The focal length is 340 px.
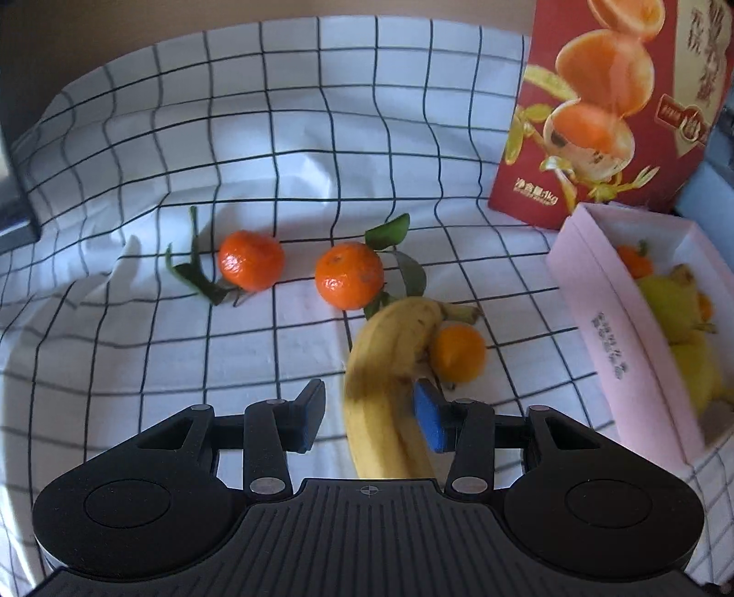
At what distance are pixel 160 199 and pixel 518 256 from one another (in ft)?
0.97

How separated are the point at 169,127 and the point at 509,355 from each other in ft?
0.97

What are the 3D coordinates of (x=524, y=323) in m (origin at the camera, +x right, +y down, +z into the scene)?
(0.112, 0.014, 0.227)

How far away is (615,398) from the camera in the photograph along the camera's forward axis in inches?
7.14

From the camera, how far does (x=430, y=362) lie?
7.50 inches

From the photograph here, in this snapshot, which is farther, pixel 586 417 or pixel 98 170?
pixel 98 170

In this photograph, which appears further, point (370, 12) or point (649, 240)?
point (649, 240)

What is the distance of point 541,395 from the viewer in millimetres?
194

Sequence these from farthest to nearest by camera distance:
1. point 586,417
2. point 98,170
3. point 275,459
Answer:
point 98,170, point 586,417, point 275,459

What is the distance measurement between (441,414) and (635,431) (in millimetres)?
165

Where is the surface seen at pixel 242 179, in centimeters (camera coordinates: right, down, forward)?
(-9.4, -9.3, 23.5)

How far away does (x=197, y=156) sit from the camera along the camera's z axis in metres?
0.22

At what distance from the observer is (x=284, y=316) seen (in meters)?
0.22

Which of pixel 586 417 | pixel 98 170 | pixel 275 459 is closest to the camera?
pixel 275 459

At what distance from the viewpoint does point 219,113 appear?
0.21 metres

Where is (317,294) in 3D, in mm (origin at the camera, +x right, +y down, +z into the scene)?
(-35, -7, 236)

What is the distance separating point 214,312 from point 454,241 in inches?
7.59

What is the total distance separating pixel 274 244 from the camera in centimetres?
21.9

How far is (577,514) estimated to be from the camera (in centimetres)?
4.6

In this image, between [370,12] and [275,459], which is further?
[370,12]

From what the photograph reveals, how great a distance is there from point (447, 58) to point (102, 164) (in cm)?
30.9

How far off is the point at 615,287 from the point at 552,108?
0.14m

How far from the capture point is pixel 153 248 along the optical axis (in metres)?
0.23
